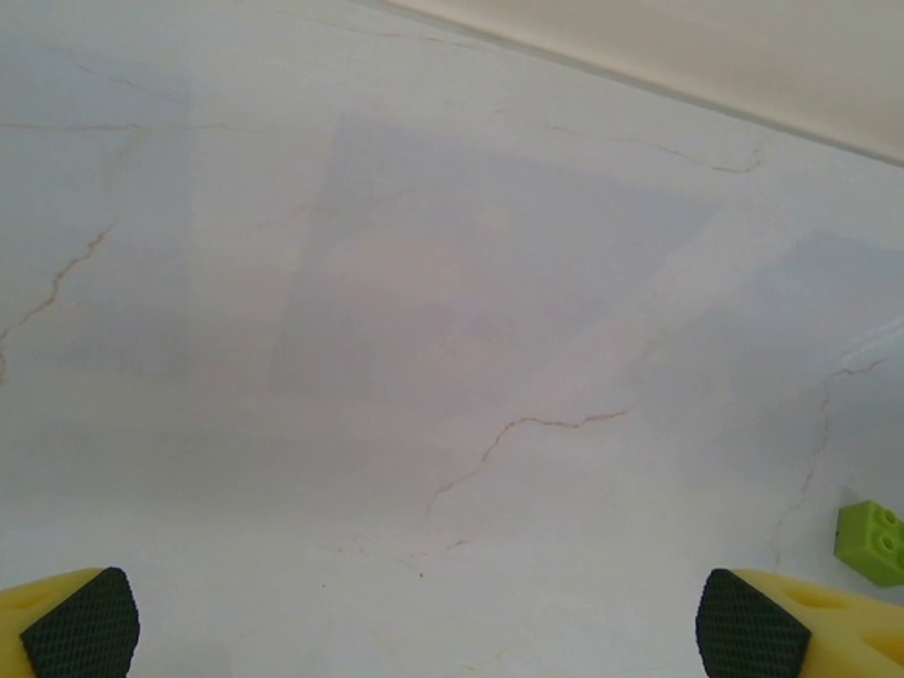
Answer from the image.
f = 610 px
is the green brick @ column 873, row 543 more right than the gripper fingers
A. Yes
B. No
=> A.
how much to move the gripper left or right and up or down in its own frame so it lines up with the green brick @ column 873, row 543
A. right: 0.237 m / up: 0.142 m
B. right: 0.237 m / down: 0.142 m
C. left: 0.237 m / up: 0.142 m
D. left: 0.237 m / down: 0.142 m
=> B.
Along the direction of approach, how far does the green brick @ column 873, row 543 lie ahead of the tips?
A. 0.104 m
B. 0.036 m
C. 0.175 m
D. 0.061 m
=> C.
